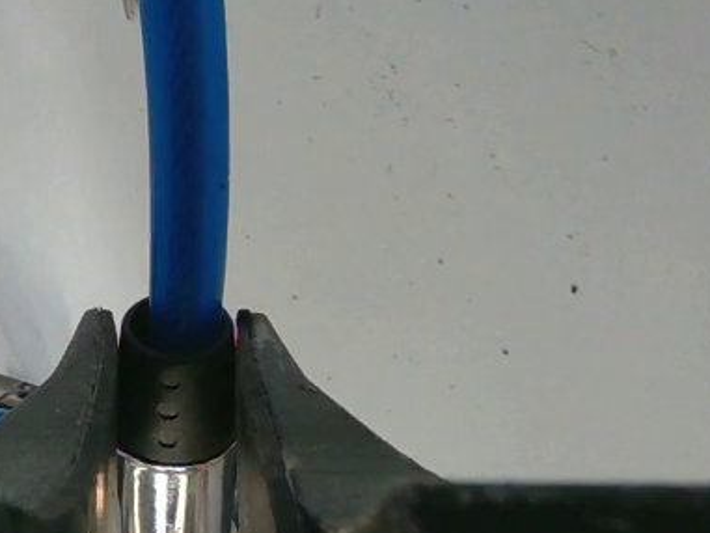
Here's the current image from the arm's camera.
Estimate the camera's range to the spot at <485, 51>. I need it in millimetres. The camera is 264 millimetres from the spot at <485, 51>.
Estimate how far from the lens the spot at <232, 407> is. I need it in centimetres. 10 centimetres or so.
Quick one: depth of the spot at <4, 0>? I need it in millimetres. 387 millimetres or so.
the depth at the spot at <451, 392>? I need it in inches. The camera is 13 inches from the spot at <451, 392>.
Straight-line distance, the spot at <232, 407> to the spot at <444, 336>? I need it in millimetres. I'd say 229 millimetres.
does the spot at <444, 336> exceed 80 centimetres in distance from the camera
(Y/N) N
